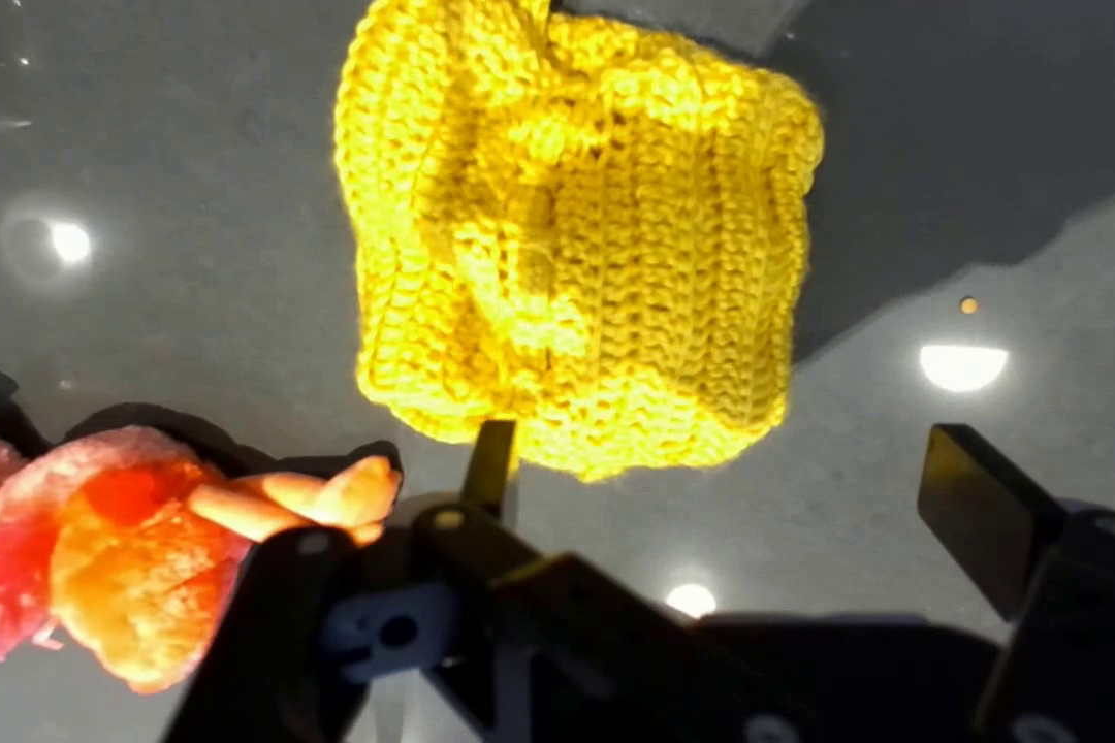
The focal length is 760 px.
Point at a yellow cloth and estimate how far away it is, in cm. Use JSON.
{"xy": [577, 161], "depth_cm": 24.9}
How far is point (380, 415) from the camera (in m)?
0.330
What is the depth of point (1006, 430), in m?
0.293
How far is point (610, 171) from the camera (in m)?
0.245
